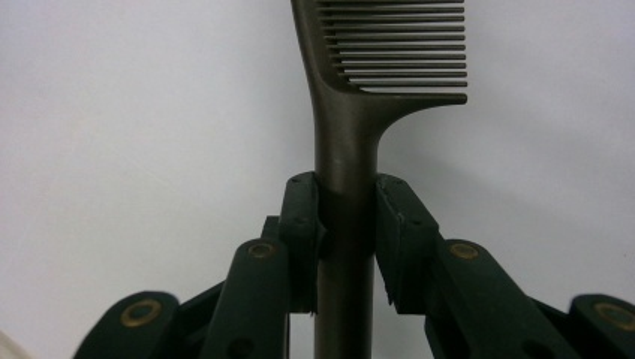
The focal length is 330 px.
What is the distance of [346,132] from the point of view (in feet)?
0.252

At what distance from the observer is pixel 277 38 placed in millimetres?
155

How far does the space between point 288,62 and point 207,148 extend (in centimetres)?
5.8

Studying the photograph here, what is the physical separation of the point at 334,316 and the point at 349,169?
1.54 inches

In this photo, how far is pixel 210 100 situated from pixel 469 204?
13.1 cm

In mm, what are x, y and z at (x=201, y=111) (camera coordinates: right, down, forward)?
(-57, -33, 160)

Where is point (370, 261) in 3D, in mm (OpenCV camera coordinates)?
(15, 22, 88)

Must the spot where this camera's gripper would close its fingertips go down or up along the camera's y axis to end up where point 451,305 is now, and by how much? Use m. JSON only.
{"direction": "down", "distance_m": 0.016}

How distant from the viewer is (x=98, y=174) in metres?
0.168

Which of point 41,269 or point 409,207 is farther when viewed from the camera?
point 41,269

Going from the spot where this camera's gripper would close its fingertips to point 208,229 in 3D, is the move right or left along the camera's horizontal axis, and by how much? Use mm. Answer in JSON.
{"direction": "left", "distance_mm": 62}

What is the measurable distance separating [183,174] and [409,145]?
110 millimetres

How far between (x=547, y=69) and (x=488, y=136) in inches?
1.48

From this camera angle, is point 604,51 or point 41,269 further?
point 41,269

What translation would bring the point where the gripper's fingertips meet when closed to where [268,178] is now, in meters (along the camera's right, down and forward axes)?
(-0.032, -0.007, 0.044)

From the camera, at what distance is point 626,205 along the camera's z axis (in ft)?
0.447

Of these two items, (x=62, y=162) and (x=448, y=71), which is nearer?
(x=448, y=71)

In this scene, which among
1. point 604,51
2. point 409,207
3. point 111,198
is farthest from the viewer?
point 111,198

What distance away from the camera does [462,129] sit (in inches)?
5.69

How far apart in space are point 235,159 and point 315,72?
9.2 centimetres

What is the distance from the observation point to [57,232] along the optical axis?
0.171m

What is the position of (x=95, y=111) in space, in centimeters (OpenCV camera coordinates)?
(-11.5, -3.5, 16.8)

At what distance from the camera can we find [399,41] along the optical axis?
75 mm

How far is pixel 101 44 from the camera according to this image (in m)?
0.167

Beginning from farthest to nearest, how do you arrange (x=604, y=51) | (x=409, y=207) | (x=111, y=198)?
(x=111, y=198) → (x=604, y=51) → (x=409, y=207)

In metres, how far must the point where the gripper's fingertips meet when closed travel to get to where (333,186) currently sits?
0.032

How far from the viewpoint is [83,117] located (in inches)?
6.64
